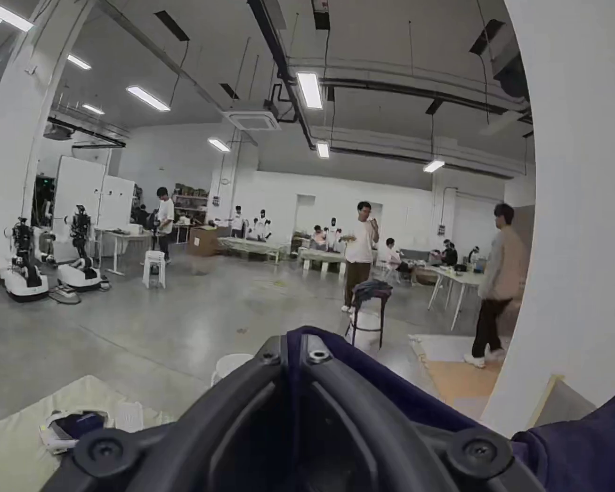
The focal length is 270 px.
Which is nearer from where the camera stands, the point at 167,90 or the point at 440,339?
the point at 440,339

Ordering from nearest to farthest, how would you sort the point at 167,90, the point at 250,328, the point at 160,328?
the point at 160,328 → the point at 250,328 → the point at 167,90

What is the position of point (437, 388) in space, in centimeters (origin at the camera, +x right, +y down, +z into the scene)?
(116.7, 128.8, 202.3)

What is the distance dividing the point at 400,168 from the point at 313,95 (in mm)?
4716

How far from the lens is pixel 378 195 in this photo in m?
7.856

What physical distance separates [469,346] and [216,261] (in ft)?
20.052

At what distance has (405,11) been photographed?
344.8 cm

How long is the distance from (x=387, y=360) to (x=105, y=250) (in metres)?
5.636

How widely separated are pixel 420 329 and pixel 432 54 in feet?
18.541

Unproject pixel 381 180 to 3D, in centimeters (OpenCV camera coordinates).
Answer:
(229.0, -200.1, 786.8)

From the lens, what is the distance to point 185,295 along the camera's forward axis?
376.4 cm

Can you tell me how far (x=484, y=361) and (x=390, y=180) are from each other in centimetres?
634.8

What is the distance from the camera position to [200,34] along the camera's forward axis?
4580 mm

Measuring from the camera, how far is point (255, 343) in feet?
8.887

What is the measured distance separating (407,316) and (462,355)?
4.902ft

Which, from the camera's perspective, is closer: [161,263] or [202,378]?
[202,378]

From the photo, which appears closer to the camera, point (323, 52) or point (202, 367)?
point (202, 367)

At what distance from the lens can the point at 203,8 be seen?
12.044ft

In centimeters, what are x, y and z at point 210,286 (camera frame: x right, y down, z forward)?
(-171.9, 73.0, 455.3)

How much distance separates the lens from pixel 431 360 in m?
2.581

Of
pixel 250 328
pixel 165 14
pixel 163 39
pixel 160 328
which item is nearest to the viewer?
pixel 160 328

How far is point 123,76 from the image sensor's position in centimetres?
584.5

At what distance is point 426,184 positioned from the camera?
773.5 centimetres
